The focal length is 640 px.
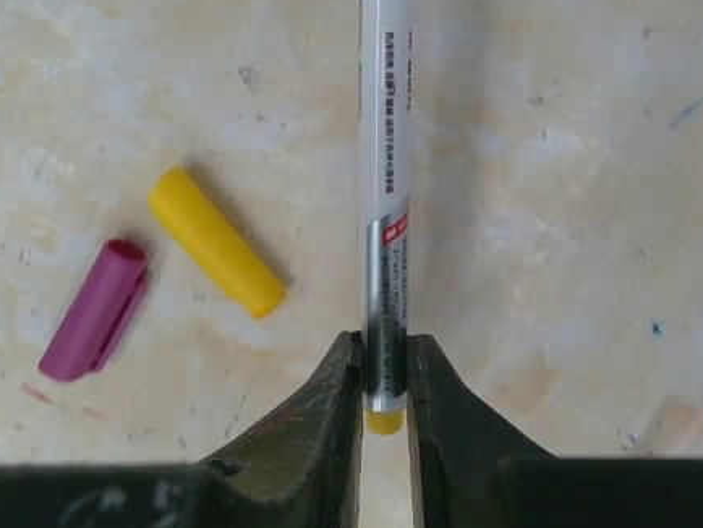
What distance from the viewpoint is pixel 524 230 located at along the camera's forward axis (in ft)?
0.52

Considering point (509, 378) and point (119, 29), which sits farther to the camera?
point (509, 378)

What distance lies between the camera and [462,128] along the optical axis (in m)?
0.15

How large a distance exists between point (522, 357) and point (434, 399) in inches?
3.01

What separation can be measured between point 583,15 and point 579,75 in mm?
13

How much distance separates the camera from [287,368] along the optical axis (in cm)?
17.8

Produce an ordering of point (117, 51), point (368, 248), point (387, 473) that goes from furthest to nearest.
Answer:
point (387, 473) > point (117, 51) > point (368, 248)

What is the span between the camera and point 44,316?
0.589 feet

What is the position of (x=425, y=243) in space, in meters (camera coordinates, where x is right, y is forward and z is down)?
(0.019, 0.161, -0.005)

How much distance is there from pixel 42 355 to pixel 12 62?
74mm

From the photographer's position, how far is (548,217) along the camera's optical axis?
156 mm

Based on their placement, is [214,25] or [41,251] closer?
[214,25]

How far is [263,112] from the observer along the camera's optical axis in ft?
0.51

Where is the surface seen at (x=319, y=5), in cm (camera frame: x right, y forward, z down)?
(-0.7, 14.5, -5.9)

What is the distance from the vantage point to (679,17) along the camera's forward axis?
137 mm

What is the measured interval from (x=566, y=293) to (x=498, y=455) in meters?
0.09

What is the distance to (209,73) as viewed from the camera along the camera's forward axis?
15.3cm

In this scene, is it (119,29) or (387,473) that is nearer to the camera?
(119,29)

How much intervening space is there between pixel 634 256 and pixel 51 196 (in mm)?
150

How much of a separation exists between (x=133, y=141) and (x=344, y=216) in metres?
0.06

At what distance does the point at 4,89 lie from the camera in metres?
0.16

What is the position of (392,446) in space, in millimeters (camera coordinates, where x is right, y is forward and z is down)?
(12, 183, 52)

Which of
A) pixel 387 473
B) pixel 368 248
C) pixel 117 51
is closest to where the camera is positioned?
pixel 368 248
